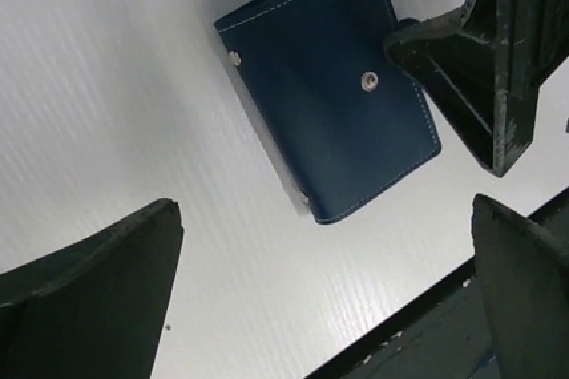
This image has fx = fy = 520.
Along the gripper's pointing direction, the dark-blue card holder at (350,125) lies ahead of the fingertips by 78 millimetres.
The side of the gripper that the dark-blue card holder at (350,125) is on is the right.
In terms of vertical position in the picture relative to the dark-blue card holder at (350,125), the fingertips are further down.
